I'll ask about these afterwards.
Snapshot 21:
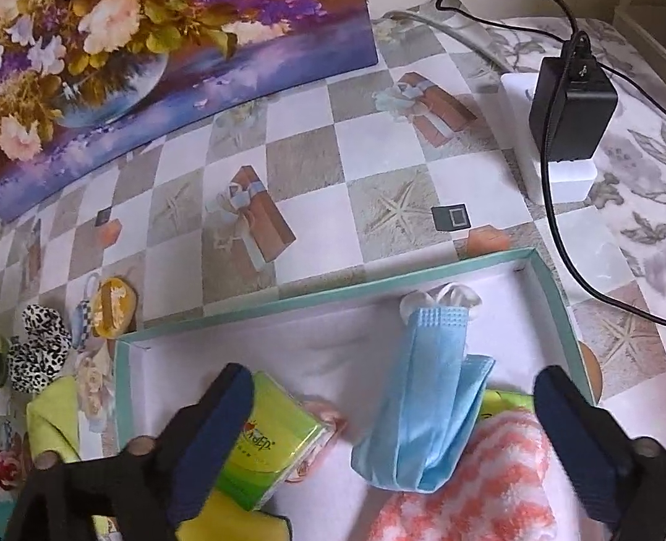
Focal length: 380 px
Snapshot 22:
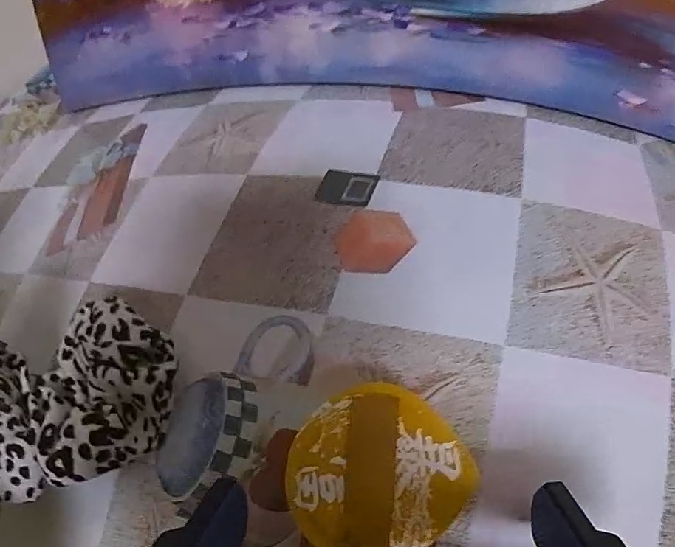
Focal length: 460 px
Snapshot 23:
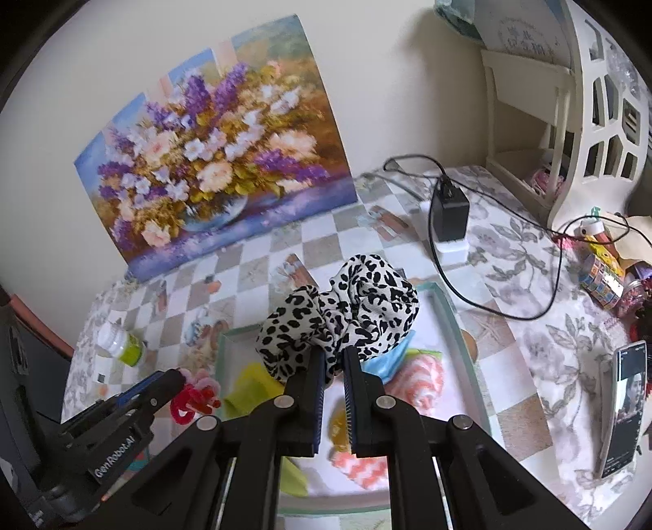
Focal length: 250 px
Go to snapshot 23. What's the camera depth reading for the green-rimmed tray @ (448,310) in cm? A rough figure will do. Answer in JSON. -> {"answer_cm": 26}
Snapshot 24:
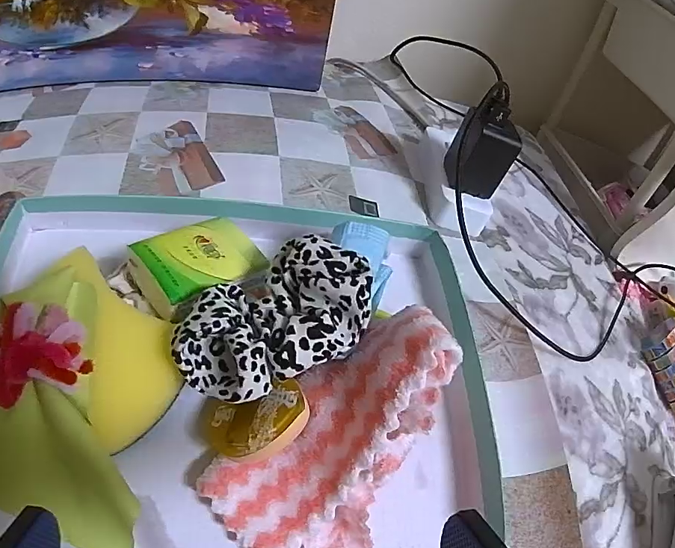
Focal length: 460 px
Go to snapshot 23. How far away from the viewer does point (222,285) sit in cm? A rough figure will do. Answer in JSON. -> {"answer_cm": 43}
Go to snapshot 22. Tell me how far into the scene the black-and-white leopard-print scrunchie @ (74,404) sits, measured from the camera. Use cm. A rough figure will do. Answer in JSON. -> {"answer_cm": 13}
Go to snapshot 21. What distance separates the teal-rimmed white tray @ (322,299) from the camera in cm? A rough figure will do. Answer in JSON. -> {"answer_cm": 23}
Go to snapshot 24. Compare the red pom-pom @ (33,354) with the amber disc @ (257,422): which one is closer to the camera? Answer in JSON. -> {"answer": "red pom-pom"}
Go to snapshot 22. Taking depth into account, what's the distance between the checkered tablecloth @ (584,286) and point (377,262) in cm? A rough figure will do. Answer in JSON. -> {"answer_cm": 8}
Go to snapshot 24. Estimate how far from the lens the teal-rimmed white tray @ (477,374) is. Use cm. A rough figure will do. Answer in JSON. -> {"answer_cm": 26}
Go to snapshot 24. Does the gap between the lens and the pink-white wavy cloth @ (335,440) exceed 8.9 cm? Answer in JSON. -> {"answer": true}
